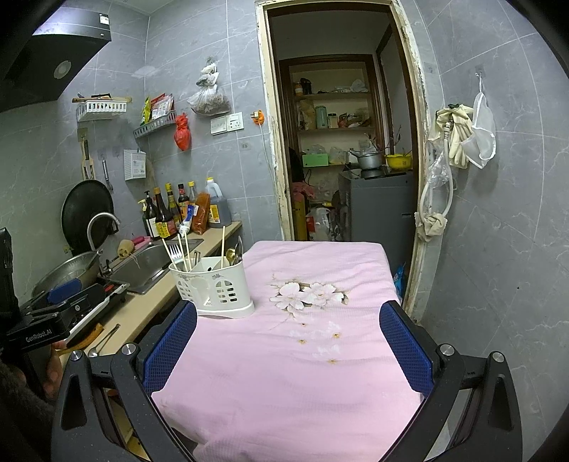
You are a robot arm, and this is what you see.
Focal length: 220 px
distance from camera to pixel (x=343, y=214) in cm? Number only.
169.7

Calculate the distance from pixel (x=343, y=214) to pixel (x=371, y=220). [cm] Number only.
37.1

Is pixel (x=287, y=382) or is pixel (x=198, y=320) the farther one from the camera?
pixel (x=198, y=320)

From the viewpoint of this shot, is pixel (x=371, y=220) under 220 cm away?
yes

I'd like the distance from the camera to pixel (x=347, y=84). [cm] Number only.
177.6

